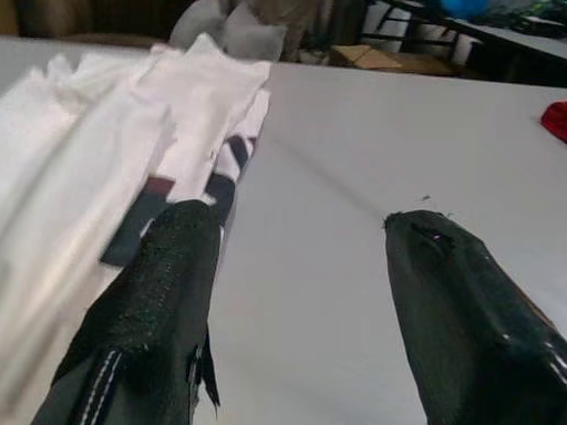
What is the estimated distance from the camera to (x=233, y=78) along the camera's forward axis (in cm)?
53.0

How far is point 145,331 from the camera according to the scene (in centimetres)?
6.0

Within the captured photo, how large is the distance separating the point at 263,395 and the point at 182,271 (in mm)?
137

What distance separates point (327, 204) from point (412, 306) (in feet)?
0.793

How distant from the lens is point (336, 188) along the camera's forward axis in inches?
13.89

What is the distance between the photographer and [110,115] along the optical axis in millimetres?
308

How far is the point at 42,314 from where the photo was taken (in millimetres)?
178

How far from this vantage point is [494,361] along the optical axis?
6.3 centimetres

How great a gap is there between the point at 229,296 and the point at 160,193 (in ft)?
0.308

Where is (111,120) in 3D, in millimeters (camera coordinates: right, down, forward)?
(-119, -64, 306)

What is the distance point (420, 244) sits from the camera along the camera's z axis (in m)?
0.087

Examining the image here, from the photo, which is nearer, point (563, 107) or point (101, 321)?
point (101, 321)

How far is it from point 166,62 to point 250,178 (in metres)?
0.261

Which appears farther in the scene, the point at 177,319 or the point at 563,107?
the point at 563,107

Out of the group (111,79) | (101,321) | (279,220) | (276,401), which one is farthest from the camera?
(111,79)

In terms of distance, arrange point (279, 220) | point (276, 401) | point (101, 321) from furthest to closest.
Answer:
point (279, 220) → point (276, 401) → point (101, 321)

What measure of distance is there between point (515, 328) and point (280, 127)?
0.392 m

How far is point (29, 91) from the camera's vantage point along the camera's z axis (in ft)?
1.090

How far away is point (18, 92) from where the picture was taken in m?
0.327

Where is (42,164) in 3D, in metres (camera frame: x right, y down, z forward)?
(-0.138, -0.027, 0.252)

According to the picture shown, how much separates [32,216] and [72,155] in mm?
59

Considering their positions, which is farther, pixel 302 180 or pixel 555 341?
pixel 302 180

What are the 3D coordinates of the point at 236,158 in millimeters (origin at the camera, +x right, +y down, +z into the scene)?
(-37, -42, 354)
